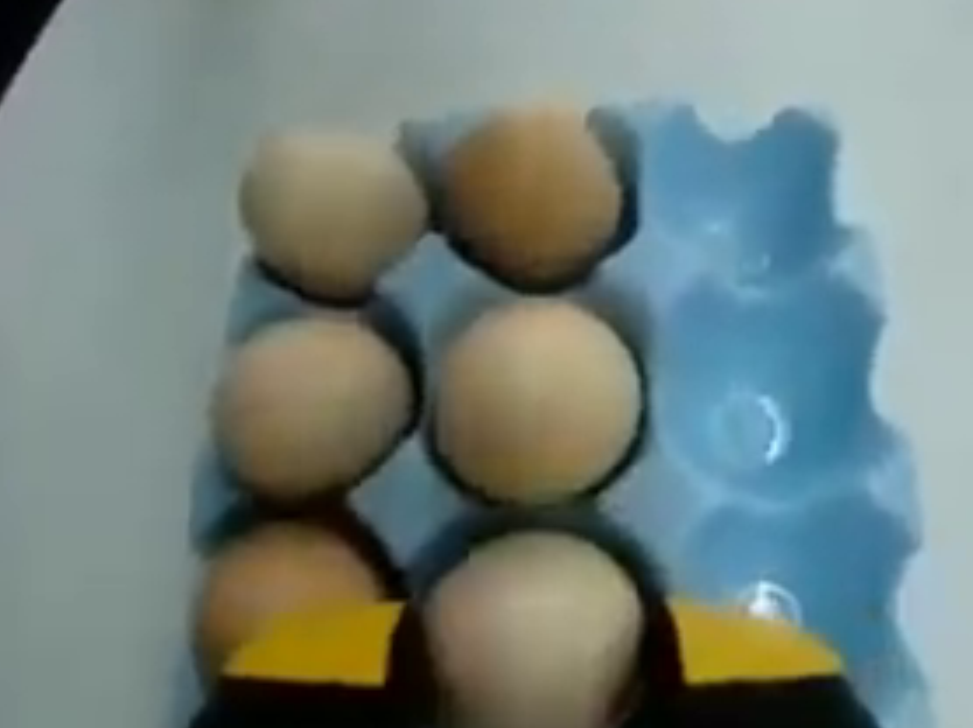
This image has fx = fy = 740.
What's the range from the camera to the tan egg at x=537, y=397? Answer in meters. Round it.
0.12 meters
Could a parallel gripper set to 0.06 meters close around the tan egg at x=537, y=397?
Yep
